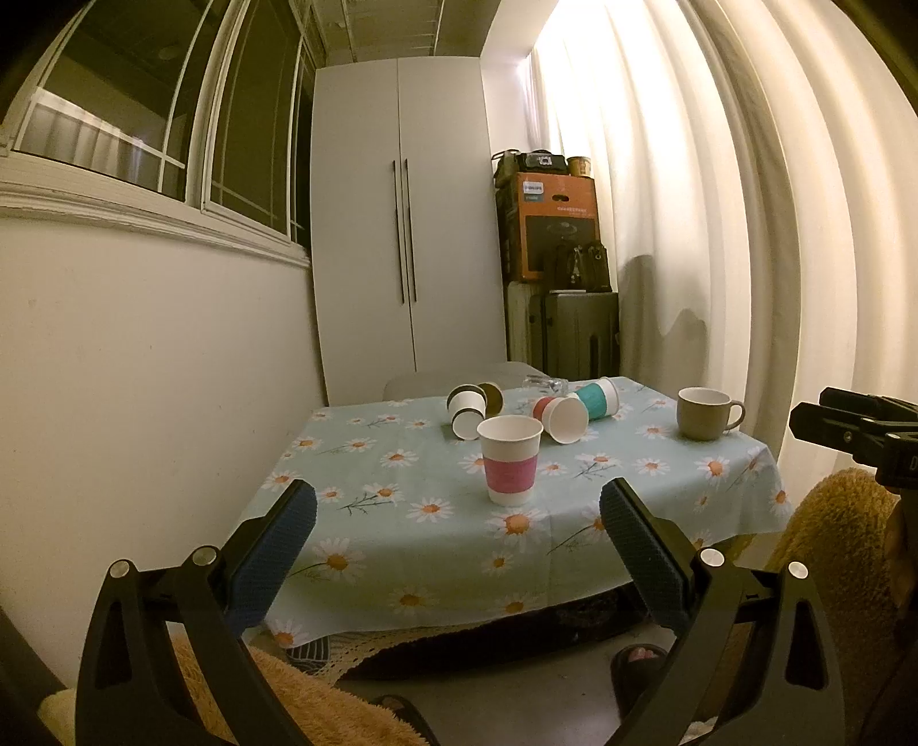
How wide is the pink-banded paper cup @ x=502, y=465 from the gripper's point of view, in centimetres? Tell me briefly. I'd say 5.8 centimetres.
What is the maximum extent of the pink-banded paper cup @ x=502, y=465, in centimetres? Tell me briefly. Maybe 10.9 centimetres.
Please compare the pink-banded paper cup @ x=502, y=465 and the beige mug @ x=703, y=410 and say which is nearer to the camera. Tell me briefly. The pink-banded paper cup, it seems.
